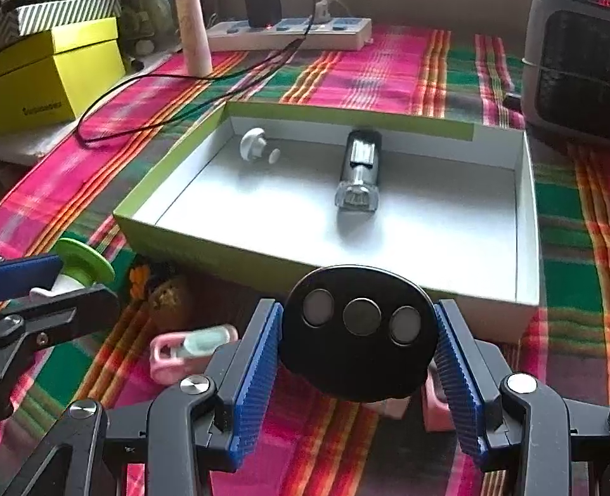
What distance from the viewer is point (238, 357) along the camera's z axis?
0.10 meters

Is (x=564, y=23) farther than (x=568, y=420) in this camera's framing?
Yes

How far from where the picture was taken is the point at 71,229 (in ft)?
0.93

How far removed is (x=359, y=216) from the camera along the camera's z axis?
245 mm

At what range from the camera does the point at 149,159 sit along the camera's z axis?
333 millimetres

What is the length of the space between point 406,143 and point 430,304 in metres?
0.19

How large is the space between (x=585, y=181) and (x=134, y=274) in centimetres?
31.9

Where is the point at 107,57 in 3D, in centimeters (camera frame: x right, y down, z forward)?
(-30.4, -27.0, 47.7)

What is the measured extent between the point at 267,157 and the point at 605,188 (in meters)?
0.27

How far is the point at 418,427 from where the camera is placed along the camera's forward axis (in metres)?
0.15

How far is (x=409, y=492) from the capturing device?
0.14 m

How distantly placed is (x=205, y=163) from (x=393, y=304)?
237mm

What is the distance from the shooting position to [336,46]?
452 mm

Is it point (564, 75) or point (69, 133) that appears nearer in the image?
point (564, 75)

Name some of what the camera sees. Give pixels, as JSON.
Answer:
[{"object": "open tray", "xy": [527, 230]}]

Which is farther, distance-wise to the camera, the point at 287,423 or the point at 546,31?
the point at 546,31

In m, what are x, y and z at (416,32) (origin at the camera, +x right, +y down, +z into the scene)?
(0.158, -0.313, 0.489)

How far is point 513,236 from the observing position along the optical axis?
0.21 meters
